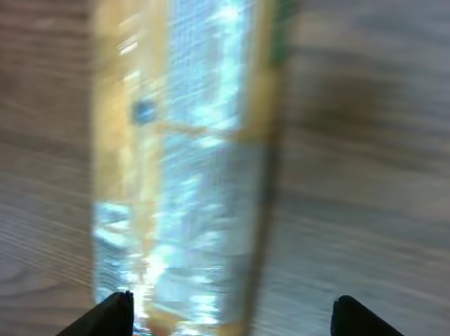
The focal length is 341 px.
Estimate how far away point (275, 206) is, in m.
0.158
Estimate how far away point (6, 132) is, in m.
0.205
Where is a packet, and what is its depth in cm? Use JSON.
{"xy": [181, 179], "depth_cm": 13.3}
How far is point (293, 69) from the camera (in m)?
0.143
